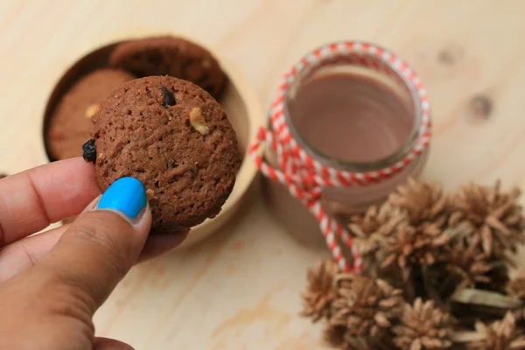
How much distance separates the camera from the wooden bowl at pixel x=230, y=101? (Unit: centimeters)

Close to 36.2 cm.

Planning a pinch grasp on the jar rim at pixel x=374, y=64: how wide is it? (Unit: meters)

Close to 0.065 m.

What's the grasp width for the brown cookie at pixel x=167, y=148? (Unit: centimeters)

Probably around 5.3 cm.

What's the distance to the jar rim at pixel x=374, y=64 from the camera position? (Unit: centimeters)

35.1 cm or so.

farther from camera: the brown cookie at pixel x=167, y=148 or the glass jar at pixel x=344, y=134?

It's the glass jar.

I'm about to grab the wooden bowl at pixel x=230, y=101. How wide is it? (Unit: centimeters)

Something like 9.4 cm.

